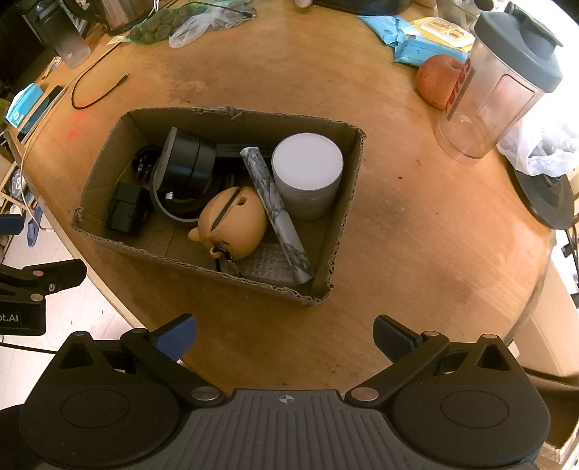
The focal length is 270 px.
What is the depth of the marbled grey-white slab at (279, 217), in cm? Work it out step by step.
Real span: about 11.7 cm
Edges: (248, 147), (307, 281)
Span in the image = sqrt((307 - 248)^2 + (281 - 147)^2) = 146 px
Distance = focal length * real span / span in the image = 270 * 11.7 / 146 = 21.6 cm
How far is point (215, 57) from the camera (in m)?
0.327
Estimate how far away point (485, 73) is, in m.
0.146
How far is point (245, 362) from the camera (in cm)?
22.1
